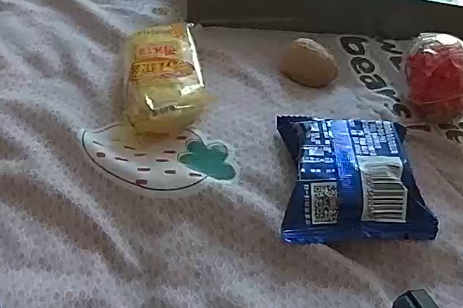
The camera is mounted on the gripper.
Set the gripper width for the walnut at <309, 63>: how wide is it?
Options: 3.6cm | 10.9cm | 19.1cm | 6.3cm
3.6cm
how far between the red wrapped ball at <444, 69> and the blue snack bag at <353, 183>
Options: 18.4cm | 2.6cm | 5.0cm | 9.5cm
9.5cm
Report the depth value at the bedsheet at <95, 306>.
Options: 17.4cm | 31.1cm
17.4cm
